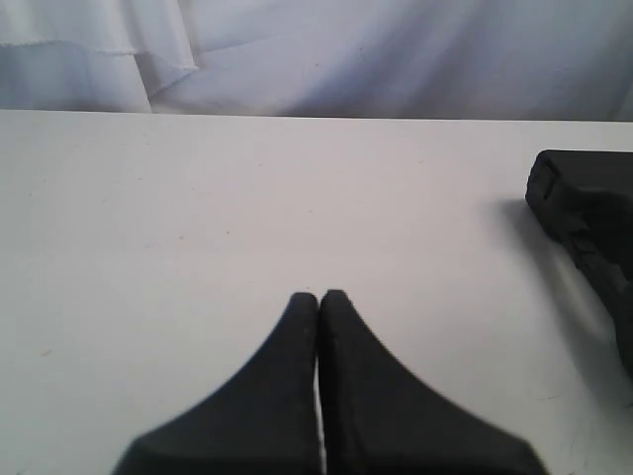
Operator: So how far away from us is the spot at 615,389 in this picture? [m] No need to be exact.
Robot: That's 0.31 metres.
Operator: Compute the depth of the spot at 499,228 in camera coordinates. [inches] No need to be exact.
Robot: The depth is 18 inches.
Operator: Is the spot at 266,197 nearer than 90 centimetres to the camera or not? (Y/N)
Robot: Y
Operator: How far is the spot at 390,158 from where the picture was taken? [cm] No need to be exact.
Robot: 58 centimetres from the camera.
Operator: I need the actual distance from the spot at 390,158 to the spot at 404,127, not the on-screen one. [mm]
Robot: Around 98 millimetres, point to point.
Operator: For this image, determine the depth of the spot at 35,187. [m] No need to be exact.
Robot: Around 0.53 metres.
